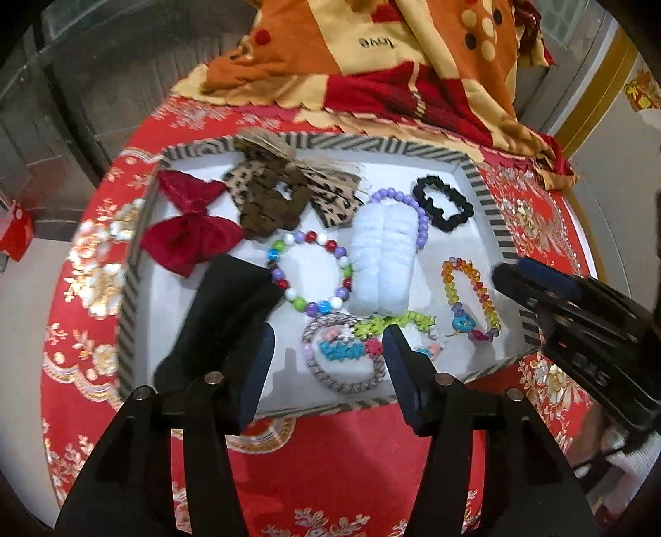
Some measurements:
From which side should air be blown at the red bow to move it toward the photo's middle, right or left?
Left.
Would a leftward swipe starting at the fluffy white scrunchie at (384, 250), as seen by the camera, head toward the red bow?
Yes.
